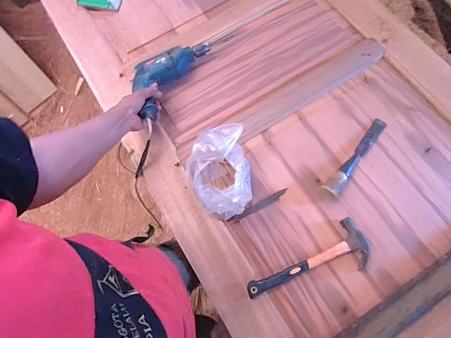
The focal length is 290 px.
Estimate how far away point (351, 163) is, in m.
0.654
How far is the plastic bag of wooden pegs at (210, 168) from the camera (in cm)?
62.1
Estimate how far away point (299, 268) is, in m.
0.607
